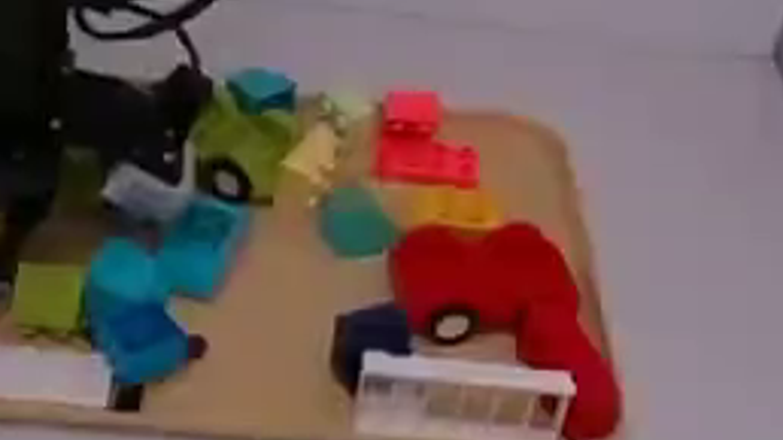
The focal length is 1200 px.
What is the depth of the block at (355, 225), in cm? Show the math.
Physical span ≈ 4.5 cm
Edge pixels: (332, 191), (376, 257)
Apparent span = sqrt((376 - 332)^2 + (257 - 191)^2) = 79 px
Distance = focal length * physical span / apparent span = 1200 * 4.5 / 79 = 68.4 cm
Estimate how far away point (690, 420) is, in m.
0.589
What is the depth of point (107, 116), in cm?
56.3
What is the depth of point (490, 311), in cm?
59.8
